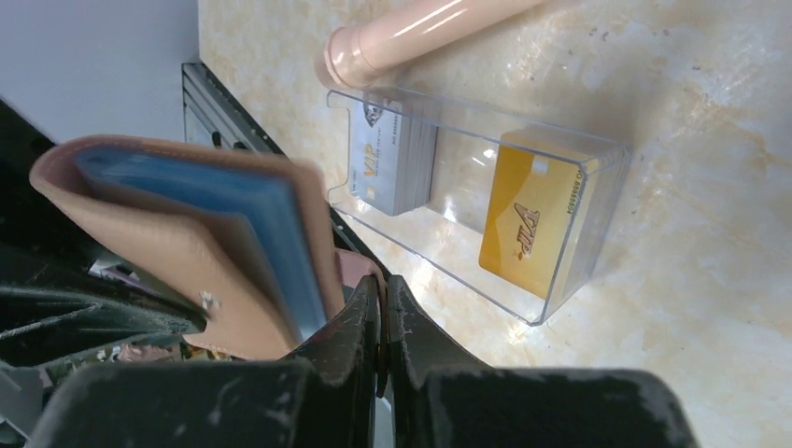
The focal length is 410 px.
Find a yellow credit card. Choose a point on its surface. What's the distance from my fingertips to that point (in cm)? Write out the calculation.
Where the fingertips would meet: pixel (385, 282), depth ~ 14.9 cm
Yellow credit card: pixel (537, 182), depth ~ 21.5 cm
Ahead = object depth - fingertip depth = 21.5 - 14.9 = 6.6 cm
Right of the fingertips ~ 7.9 cm
Down from the fingertips ~ -4.4 cm
Distance = sqrt(ahead**2 + right**2 + down**2) = sqrt(6.6**2 + 7.9**2 + (-4.4)**2) = 11.2 cm
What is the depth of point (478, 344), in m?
0.345
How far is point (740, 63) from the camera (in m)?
0.176
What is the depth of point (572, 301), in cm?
26.9
